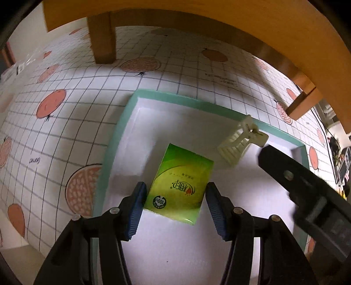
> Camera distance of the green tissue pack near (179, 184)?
0.109 meters
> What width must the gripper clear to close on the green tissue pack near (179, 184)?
0.044 meters
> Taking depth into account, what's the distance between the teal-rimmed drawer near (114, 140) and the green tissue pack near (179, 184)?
0.069 meters
